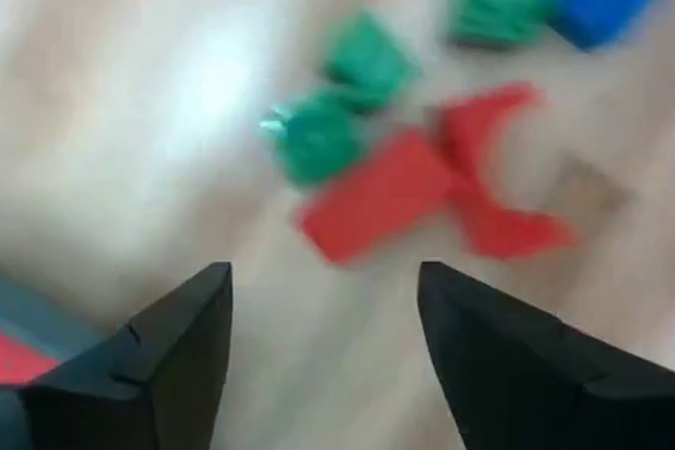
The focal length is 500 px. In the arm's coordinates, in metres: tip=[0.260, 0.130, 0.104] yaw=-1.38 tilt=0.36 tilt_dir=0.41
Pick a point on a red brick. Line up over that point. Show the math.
Red brick: pixel (375, 202)
Going straight down, the gripper lands at: (324, 246)
Offset right in the picture ≈ 0.021 m
Offset up in the picture ≈ 0.017 m
Picture right, in the arm's axes = (cos(yaw), sin(yaw)) = (cos(-1.38), sin(-1.38)) = (0.190, -0.982)
Picture up, in the arm's axes = (-sin(yaw), cos(yaw)) = (0.982, 0.190)
Move = offset right × picture right + offset up × picture up = 0.021 × (0.190, -0.982) + 0.017 × (0.982, 0.190) = (0.021, -0.017) m
New position = tip + move = (0.260, 0.130) + (0.021, -0.017) = (0.281, 0.113) m
Length of the move = √(0.021² + (-0.017)²) = 0.027 m
Already lined up (within 0.02 m)? 0.027 ≥ 0.02, so no
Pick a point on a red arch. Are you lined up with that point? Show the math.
Red arch: pixel (470, 164)
Going straight down, the gripper lands at: (324, 246)
Offset right in the picture ≈ 0.054 m
Offset up in the picture ≈ 0.032 m
Picture right, in the arm's axes = (cos(yaw), sin(yaw)) = (cos(-1.38), sin(-1.38)) = (0.190, -0.982)
Picture up, in the arm's axes = (-sin(yaw), cos(yaw)) = (0.982, 0.190)
Move = offset right × picture right + offset up × picture up = 0.054 × (0.190, -0.982) + 0.032 × (0.982, 0.190) = (0.042, -0.047) m
New position = tip + move = (0.260, 0.130) + (0.042, -0.047) = (0.302, 0.083) m
Length of the move = √(0.042² + (-0.047)²) = 0.063 m
Lined up (within 0.02 m)? 0.063 ≥ 0.02, so no
